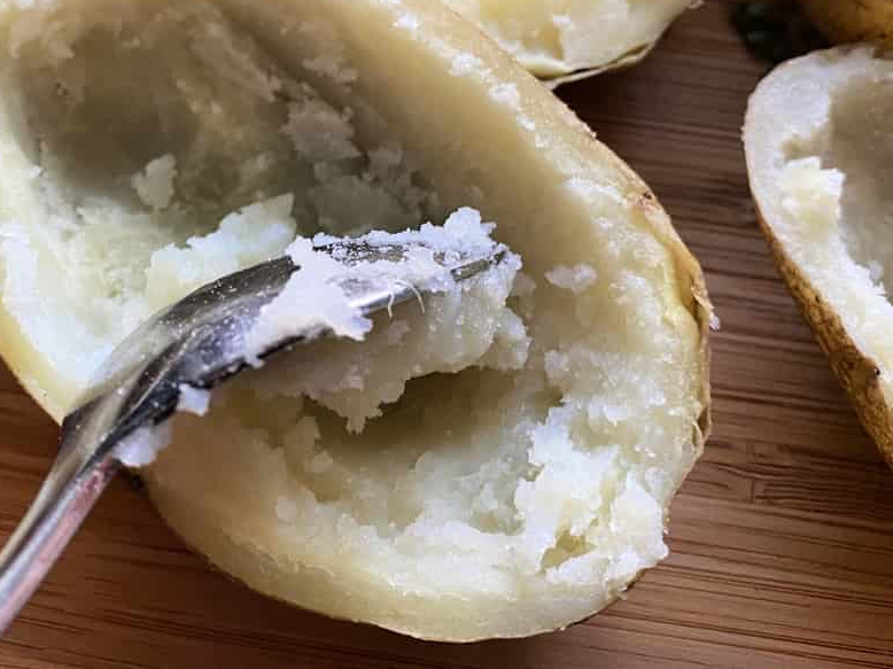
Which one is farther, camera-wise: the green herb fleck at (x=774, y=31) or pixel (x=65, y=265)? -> the green herb fleck at (x=774, y=31)
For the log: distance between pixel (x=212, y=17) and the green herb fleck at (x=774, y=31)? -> around 84 millimeters
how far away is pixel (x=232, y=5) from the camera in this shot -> around 233 millimeters
